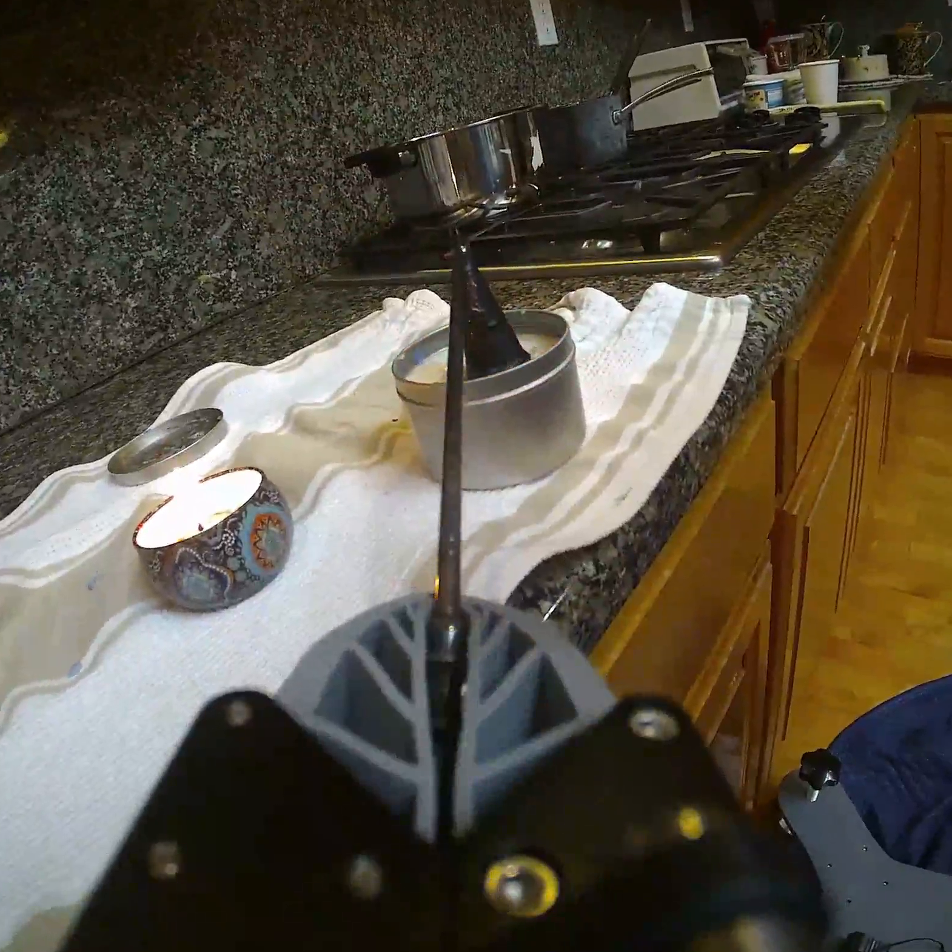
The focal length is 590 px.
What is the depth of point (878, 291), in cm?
80.9
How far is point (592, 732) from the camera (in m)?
0.075
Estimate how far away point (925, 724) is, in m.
0.816
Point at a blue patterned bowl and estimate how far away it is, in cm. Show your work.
Pixel: (214, 543)
Edges: (151, 581), (285, 503)
Size in pixels = sqrt((285 - 151)^2 + (581 - 503)^2) = 155 px
True size: about 5.8 cm
Distance = focal length * true size / size in pixels = 590 * 5.8 / 155 = 22.1 cm
